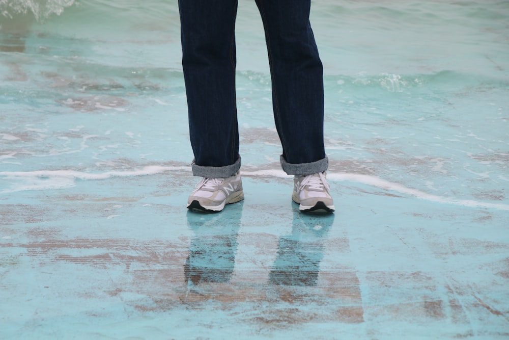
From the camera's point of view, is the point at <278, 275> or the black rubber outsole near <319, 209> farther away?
the black rubber outsole near <319, 209>

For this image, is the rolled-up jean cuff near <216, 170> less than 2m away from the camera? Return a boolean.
false

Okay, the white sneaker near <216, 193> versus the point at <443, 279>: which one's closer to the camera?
the point at <443, 279>

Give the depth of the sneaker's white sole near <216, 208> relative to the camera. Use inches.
~121.3in

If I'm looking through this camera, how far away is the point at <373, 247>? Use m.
~2.760m

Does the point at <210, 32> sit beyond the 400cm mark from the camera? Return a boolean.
false

